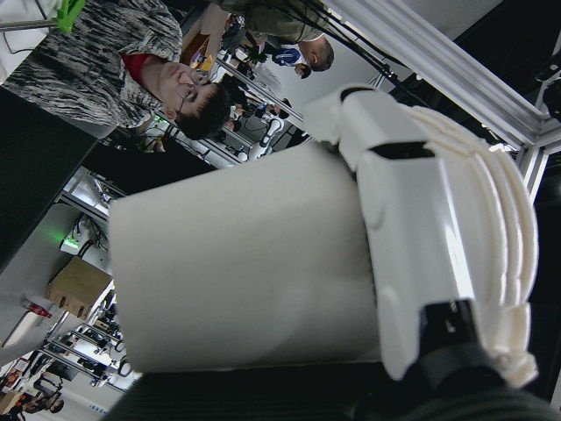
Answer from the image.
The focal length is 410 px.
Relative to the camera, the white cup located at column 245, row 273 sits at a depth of 4.7 in.
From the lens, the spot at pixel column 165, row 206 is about 5.3 in away.
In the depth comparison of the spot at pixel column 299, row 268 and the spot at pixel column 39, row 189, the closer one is the spot at pixel column 299, row 268.
